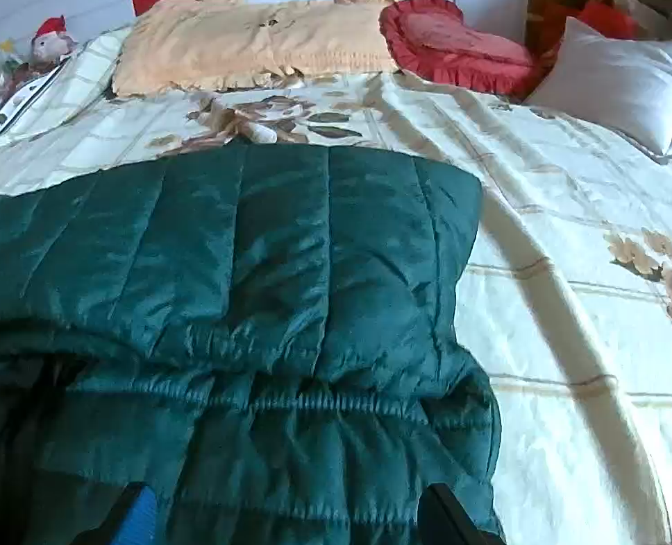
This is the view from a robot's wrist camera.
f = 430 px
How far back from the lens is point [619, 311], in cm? 26.3 centimetres
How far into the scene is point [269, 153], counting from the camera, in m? 0.261 metres
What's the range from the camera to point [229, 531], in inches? 5.1 inches
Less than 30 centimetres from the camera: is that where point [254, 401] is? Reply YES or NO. YES
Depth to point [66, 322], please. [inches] 6.3 inches
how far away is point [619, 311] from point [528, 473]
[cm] 16.2 centimetres
